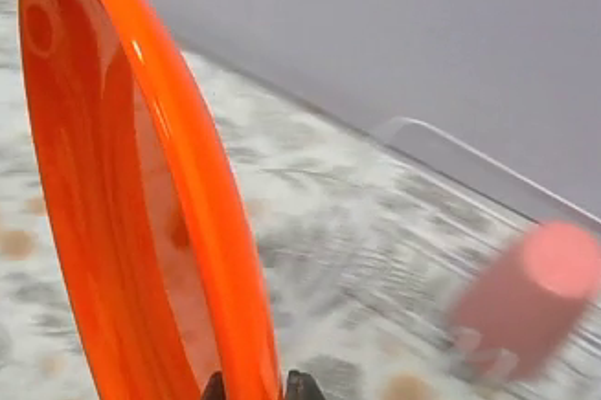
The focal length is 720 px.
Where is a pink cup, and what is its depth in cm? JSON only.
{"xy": [513, 318], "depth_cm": 42.9}
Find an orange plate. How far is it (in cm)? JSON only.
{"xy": [157, 254], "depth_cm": 19.8}
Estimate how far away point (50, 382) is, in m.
0.51
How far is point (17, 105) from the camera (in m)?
0.61
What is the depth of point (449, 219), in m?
0.58
